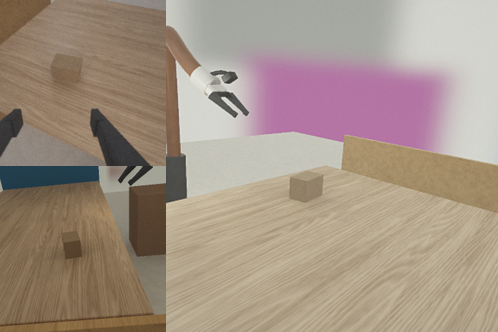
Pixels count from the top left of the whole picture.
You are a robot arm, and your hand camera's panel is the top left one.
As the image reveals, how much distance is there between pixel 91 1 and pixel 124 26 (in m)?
0.381

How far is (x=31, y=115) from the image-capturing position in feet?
1.074

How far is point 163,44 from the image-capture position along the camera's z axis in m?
0.620

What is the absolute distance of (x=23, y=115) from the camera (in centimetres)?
32.4

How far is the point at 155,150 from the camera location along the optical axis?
329mm

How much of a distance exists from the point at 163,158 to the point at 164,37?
0.596 m

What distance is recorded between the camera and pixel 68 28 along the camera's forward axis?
2.044 feet

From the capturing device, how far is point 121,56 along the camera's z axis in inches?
21.08

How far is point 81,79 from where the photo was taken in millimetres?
432

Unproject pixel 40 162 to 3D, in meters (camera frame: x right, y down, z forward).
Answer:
(-0.358, 0.663, 0.882)

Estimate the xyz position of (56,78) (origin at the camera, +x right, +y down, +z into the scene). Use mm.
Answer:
(-104, -18, 411)

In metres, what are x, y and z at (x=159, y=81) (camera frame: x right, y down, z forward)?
(0.289, -0.006, 0.474)

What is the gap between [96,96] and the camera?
399mm

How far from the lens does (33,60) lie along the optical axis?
0.458 m

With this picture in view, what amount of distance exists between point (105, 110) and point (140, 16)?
0.718m

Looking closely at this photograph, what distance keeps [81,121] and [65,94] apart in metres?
0.107
